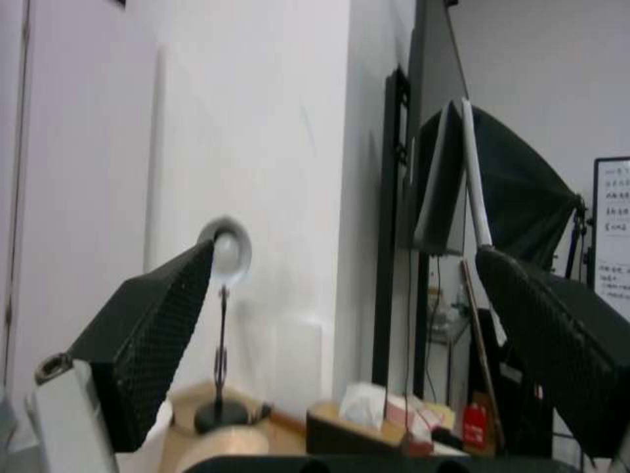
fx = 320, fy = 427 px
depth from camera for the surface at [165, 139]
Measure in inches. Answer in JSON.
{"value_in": 50.2}
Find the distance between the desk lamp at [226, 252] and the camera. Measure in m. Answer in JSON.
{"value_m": 0.700}
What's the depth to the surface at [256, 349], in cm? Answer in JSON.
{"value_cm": 100.8}
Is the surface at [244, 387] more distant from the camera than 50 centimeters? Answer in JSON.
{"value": true}
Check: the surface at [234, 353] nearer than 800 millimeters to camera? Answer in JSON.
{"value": false}
